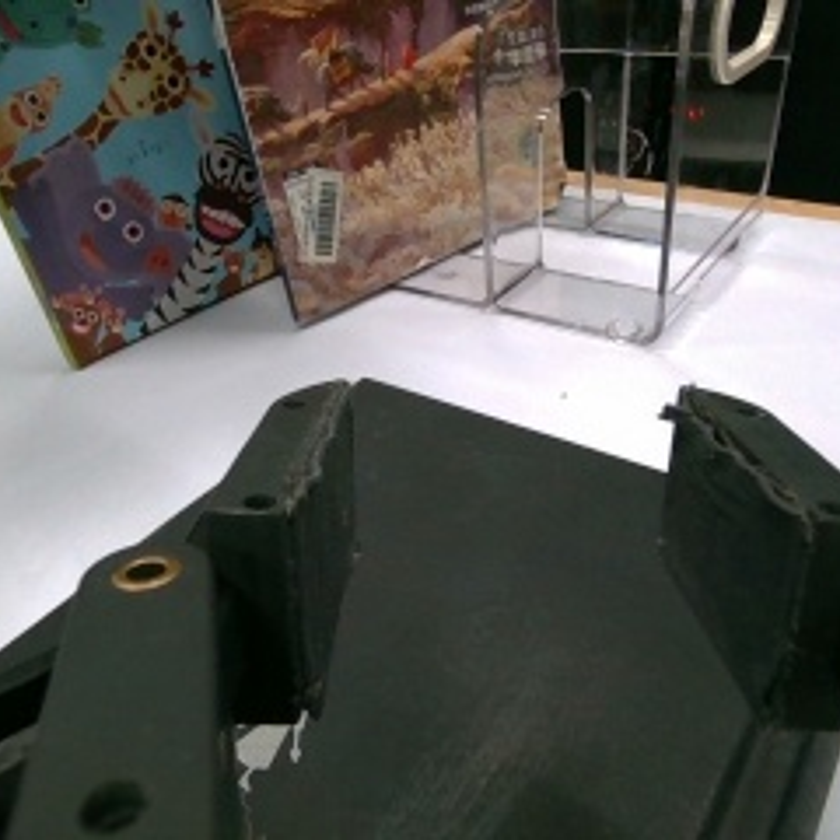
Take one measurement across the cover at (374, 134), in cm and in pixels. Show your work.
True size ~ 13.6 cm
Endpoints: (261, 162), (557, 90)
Size in pixels = sqrt((557 - 261)**2 + (162 - 90)**2) = 305 px
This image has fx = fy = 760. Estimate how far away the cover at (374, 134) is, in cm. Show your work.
Distance = focal length * true size / size in pixels = 760 * 13.6 / 305 = 33.9 cm
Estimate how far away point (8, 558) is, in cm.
23.9
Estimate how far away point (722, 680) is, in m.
0.139
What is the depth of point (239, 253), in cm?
38.1
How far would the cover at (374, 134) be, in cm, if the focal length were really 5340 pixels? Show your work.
Distance = focal length * true size / size in pixels = 5340 * 13.6 / 305 = 238.1 cm
